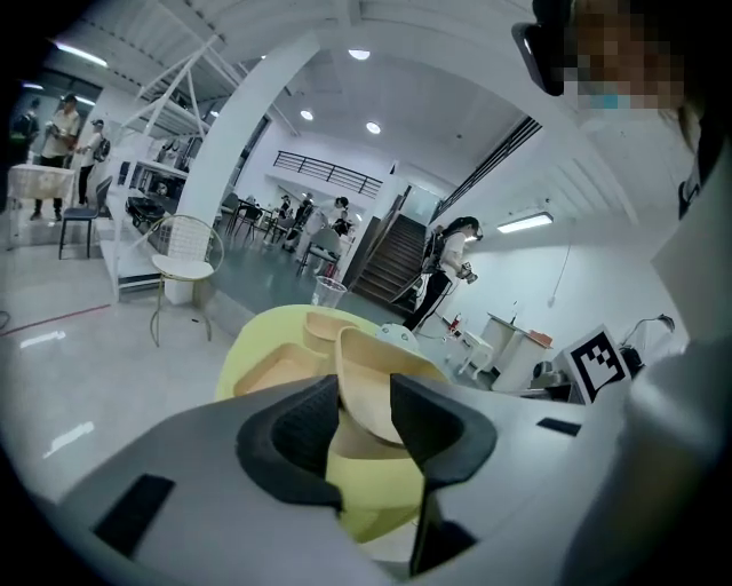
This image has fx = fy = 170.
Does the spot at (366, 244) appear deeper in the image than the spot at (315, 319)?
yes
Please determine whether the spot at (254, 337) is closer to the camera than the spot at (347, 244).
yes
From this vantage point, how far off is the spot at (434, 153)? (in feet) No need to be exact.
16
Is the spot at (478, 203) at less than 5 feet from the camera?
no
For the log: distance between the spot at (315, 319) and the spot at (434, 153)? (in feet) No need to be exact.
24
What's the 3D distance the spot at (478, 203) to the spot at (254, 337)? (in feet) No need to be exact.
12
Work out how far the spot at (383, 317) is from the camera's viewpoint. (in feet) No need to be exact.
8
